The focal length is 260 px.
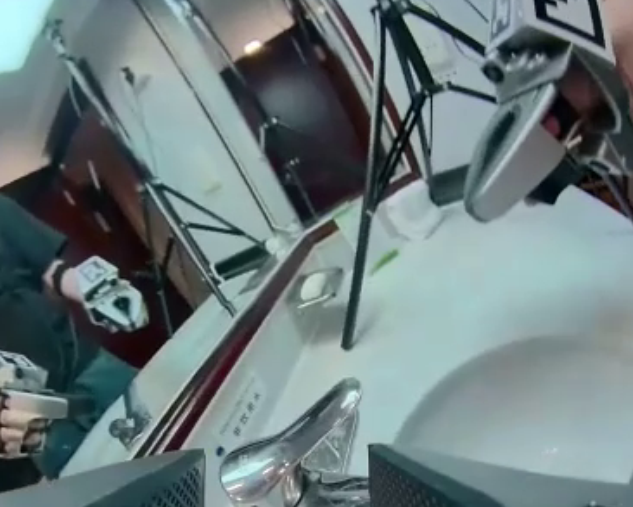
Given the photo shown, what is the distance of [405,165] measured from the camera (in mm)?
689

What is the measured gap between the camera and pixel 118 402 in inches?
20.12

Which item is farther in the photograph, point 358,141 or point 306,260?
point 358,141

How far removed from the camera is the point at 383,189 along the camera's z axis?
35.4cm

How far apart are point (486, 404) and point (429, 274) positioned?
0.919ft

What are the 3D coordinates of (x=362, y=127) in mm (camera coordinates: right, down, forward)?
(138, -377, 774)

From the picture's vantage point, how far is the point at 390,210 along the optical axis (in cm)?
63.3

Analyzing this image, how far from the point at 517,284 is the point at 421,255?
21.9 centimetres

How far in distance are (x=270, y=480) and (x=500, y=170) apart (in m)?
0.26

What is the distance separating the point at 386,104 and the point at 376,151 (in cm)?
41.4

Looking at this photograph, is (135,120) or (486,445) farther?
(135,120)

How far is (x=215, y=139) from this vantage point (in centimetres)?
83.2

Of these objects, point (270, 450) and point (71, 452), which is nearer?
point (270, 450)

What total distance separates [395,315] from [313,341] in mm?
141

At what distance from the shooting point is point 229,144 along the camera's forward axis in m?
0.83

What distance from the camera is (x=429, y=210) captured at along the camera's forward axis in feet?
2.15

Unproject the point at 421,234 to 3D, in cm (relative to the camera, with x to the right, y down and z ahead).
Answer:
(24.7, -5.1, 61.6)

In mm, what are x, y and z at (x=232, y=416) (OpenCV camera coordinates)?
(-93, 180, 242)

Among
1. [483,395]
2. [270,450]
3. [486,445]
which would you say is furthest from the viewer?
[483,395]

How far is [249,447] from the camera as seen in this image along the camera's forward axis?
14.6 cm

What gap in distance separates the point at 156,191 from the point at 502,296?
28.25 inches

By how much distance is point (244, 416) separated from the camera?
256 mm

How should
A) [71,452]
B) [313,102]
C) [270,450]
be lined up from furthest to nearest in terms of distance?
[313,102] → [71,452] → [270,450]
